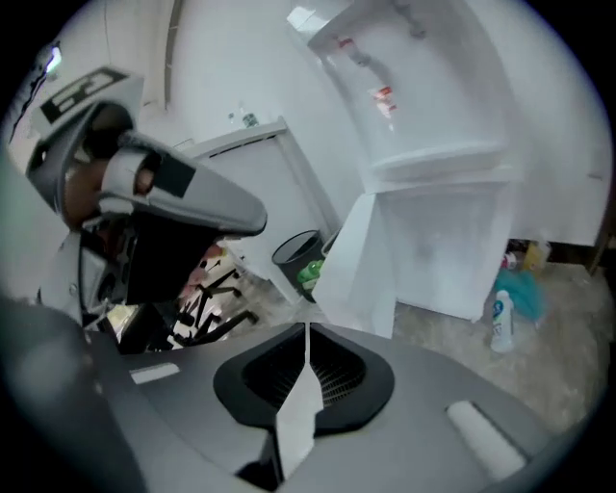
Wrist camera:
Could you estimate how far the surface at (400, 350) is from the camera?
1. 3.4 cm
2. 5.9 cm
2
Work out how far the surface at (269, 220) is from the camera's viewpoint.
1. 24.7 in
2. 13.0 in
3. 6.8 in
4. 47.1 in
1
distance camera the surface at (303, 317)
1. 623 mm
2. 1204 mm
1
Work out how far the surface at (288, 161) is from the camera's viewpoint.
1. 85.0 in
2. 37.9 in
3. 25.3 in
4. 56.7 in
3
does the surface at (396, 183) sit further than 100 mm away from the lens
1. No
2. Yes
2
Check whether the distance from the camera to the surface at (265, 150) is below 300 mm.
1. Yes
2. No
2
